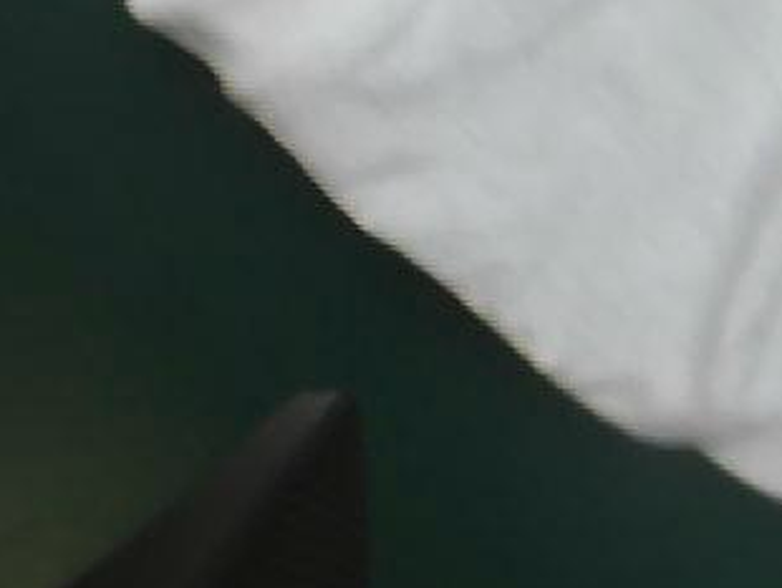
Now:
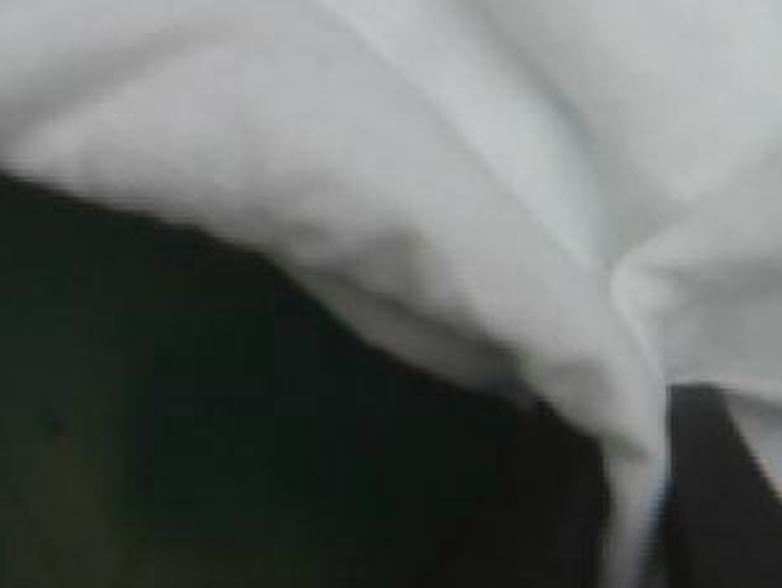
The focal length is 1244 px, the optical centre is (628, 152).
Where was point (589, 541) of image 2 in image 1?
on the gripper
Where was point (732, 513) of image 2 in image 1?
on the gripper
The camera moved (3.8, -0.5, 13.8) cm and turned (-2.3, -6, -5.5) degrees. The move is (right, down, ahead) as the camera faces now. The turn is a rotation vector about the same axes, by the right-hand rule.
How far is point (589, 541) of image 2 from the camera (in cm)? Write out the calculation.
In image 1: it moves with the camera, so can't triangulate
Estimated depth ≈ 9.0 cm
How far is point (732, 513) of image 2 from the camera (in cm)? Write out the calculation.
In image 1: it moves with the camera, so can't triangulate
Estimated depth ≈ 9.2 cm
